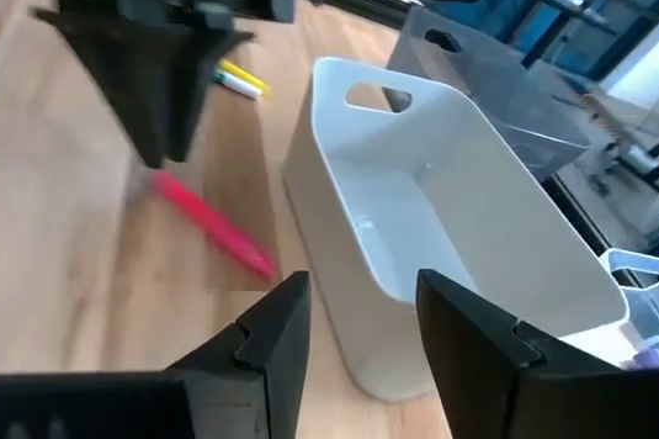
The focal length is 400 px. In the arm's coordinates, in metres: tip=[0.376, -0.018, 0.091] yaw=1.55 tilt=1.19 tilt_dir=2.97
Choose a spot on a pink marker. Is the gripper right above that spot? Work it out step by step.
Pink marker: pixel (214, 223)
Spot straight below the gripper: (269, 416)
Offset right in the picture ~ -0.046 m
Offset up in the picture ~ 0.094 m
Picture right, in the arm's axes = (cos(yaw), sin(yaw)) = (cos(1.55), sin(1.55)) = (0.021, 1.000)
Picture up, in the arm's axes = (-sin(yaw), cos(yaw)) = (-1.000, 0.021)
Move = offset right * picture right + offset up * picture up = -0.046 * (0.021, 1.000) + 0.094 * (-1.000, 0.021) = (-0.095, -0.044) m
New position = tip + move = (0.376, -0.018) + (-0.095, -0.044) = (0.281, -0.062) m
Distance to move = sqrt((-0.095)**2 + (-0.044)**2) = 0.105 m
Lined up (within 0.02 m)? 0.105 >= 0.02, so no
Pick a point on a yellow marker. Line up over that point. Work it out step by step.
Yellow marker: pixel (237, 73)
Spot straight below the gripper: (269, 416)
Offset right in the picture ~ -0.064 m
Offset up in the picture ~ 0.253 m
Picture right, in the arm's axes = (cos(yaw), sin(yaw)) = (cos(1.55), sin(1.55)) = (0.021, 1.000)
Picture up, in the arm's axes = (-sin(yaw), cos(yaw)) = (-1.000, 0.021)
Move = offset right * picture right + offset up * picture up = -0.064 * (0.021, 1.000) + 0.253 * (-1.000, 0.021) = (-0.254, -0.059) m
New position = tip + move = (0.376, -0.018) + (-0.254, -0.059) = (0.122, -0.077) m
Distance to move = sqrt((-0.254)**2 + (-0.059)**2) = 0.261 m
Lined up before moving (within 0.02 m)? 0.261 >= 0.02, so no
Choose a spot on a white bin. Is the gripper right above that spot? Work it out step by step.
White bin: pixel (416, 196)
Spot straight below the gripper: (269, 416)
Offset right in the picture ~ 0.102 m
Offset up in the picture ~ 0.184 m
Picture right, in the arm's axes = (cos(yaw), sin(yaw)) = (cos(1.55), sin(1.55)) = (0.021, 1.000)
Picture up, in the arm's axes = (-sin(yaw), cos(yaw)) = (-1.000, 0.021)
Move = offset right * picture right + offset up * picture up = 0.102 * (0.021, 1.000) + 0.184 * (-1.000, 0.021) = (-0.182, 0.106) m
New position = tip + move = (0.376, -0.018) + (-0.182, 0.106) = (0.194, 0.088) m
Distance to move = sqrt((-0.182)**2 + 0.106**2) = 0.211 m
Lined up (within 0.02 m)? 0.211 >= 0.02, so no
